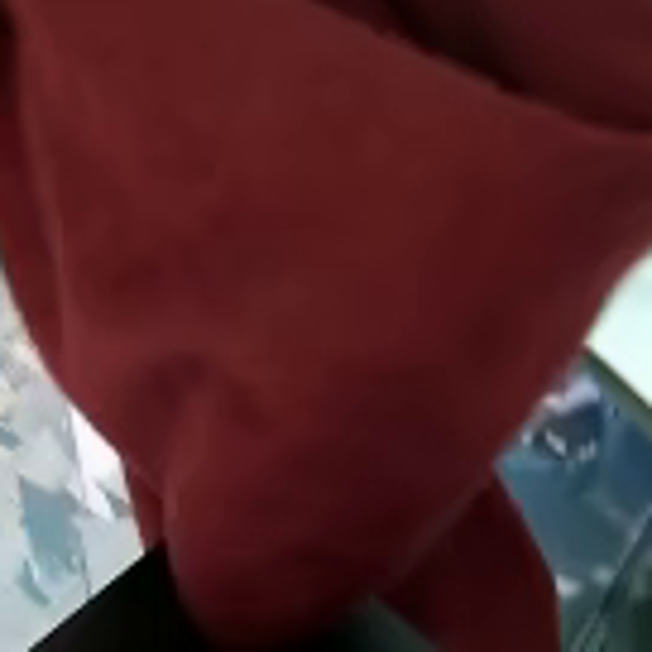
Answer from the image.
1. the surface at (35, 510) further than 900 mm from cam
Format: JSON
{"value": false}
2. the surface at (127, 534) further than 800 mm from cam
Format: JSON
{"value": false}
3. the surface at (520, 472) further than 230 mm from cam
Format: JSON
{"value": true}
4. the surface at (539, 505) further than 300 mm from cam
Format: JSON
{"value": true}
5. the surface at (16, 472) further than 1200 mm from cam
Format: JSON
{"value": false}
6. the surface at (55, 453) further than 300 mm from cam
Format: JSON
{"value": true}
